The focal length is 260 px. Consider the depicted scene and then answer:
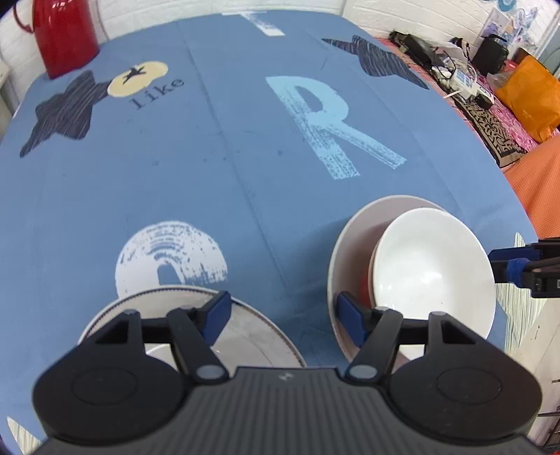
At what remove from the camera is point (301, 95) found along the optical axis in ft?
1.07

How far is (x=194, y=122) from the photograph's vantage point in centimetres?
27.4

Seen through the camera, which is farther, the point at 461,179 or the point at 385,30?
the point at 385,30

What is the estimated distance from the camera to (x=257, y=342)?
16.2 cm

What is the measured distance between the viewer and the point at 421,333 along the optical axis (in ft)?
0.28

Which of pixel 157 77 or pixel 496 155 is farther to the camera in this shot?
pixel 496 155

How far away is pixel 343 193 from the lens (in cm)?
26.2

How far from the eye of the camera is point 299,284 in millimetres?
215

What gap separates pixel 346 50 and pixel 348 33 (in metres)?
0.13

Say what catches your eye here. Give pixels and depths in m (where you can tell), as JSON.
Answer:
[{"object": "red thermos jug", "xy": [67, 35]}, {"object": "cluttered bench", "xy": [473, 81], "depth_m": 0.623}, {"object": "larger pale bowl", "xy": [350, 245], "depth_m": 0.168}, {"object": "red bowl", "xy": [366, 280]}, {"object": "white bowl", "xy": [434, 270], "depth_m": 0.175}]

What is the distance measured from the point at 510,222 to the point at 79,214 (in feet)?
1.89

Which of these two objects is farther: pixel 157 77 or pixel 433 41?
pixel 433 41

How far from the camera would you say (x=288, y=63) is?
1.187 feet

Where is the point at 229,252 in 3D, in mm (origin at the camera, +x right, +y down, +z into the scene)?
(-50, 17, 218)

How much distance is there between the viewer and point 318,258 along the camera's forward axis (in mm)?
227

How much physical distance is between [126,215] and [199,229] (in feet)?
0.26

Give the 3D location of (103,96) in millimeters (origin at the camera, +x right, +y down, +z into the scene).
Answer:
(-285, -209, 283)

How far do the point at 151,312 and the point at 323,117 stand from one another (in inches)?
11.42
